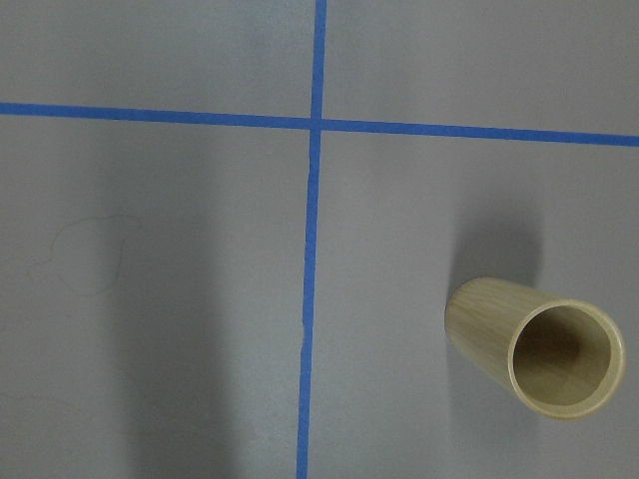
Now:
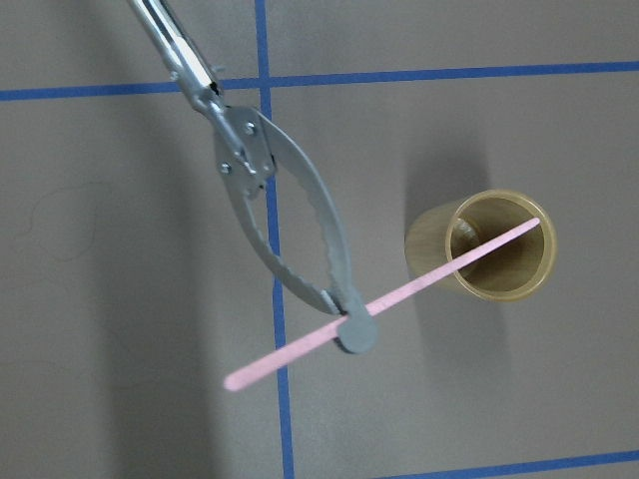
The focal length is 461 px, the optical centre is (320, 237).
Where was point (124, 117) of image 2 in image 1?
[160, 147]
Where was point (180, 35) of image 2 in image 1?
moved
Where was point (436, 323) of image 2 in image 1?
[468, 397]
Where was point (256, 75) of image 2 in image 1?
[307, 115]
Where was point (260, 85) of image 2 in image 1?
[310, 126]
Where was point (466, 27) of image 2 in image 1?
[539, 84]
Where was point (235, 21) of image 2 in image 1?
[290, 52]
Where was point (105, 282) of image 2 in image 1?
[125, 323]
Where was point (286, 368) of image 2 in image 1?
[307, 429]
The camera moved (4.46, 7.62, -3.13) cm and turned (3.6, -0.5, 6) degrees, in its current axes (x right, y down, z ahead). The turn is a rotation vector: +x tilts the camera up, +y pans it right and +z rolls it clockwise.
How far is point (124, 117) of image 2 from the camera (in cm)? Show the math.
Same point in image 1: (160, 147)
Lens distortion: small
Corrected for the turn = (160, 147) rotated by (-3.6, 0.5, -6) degrees = (159, 194)
Parallax in y = 194 - 117 = 77 px
Pixels from centre = 194 - 237 = -43 px
Depth = (focal length * move down - pixels from centre * move ahead) / parallax = (461 * 7.62 - (-43) * (-3.13)) / 77 = (3512.82 - 134.59) / 77 = 3378.23 / 77 = 43.9 cm
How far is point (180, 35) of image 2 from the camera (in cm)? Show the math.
Same point in image 1: it moved, so can't triangulate
Depth ≈ 23.9 cm
